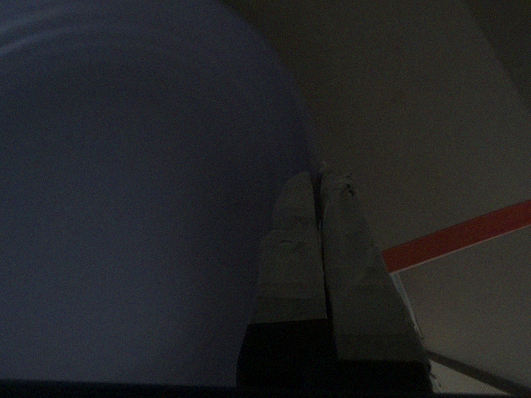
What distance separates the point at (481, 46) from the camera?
Depth: 16.3 cm.
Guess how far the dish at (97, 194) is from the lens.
It's 16.0 cm away.
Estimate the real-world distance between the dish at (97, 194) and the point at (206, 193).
I'd say 4.8 cm.
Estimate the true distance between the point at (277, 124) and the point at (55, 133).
They're about 10.3 cm apart.
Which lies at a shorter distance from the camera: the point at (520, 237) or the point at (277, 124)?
The point at (277, 124).
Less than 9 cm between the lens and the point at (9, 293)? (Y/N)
N.
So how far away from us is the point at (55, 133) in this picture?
I'd say 16.6 cm.
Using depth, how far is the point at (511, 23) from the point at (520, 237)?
Looks like 10.4 cm.
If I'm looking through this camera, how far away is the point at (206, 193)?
15.7 cm.
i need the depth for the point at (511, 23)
Roughly 14.1 cm.
